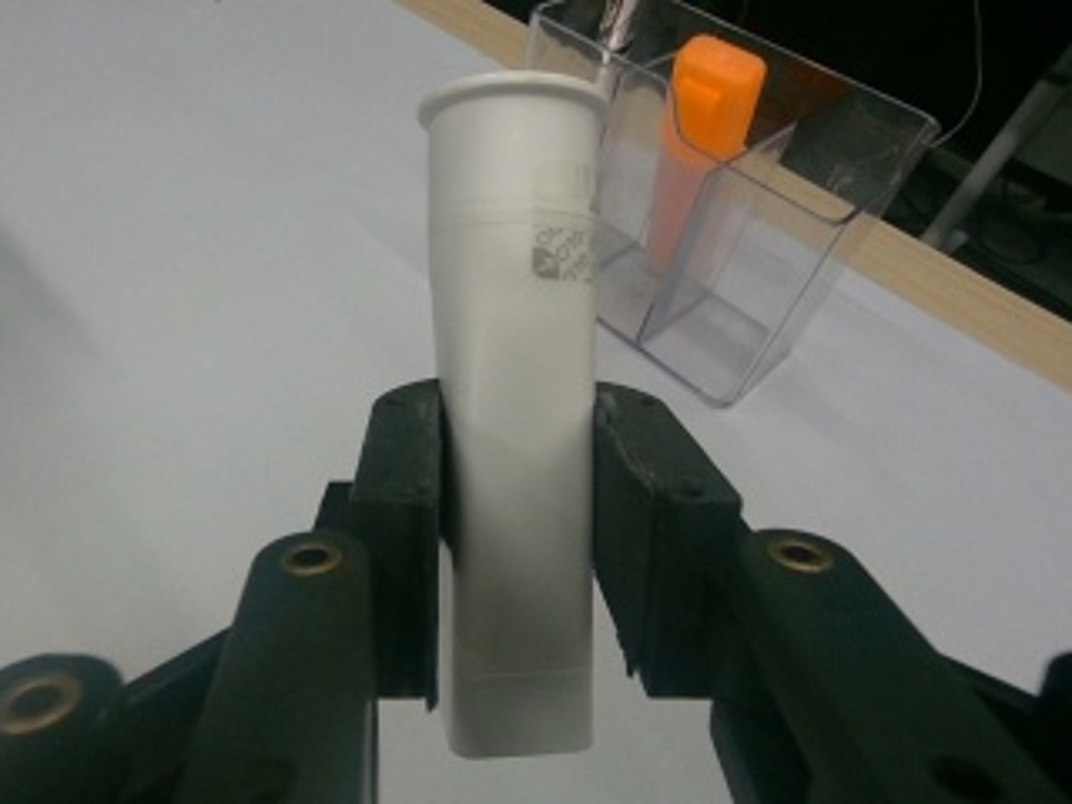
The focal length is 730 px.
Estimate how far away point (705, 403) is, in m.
0.28
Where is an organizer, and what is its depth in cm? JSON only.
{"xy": [715, 276], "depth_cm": 25.0}
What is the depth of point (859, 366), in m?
0.30
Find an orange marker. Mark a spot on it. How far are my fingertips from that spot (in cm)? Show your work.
Where the fingertips would meet: pixel (508, 443), depth ~ 11.2 cm
Orange marker: pixel (715, 82), depth ~ 21.8 cm
Ahead = object depth - fingertip depth = 21.8 - 11.2 = 10.6 cm
Right of the fingertips ~ 7.1 cm
Down from the fingertips ~ -10.2 cm
Distance = sqrt(ahead**2 + right**2 + down**2) = sqrt(10.6**2 + 7.1**2 + (-10.2)**2) = 16.3 cm
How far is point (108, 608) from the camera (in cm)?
19.8
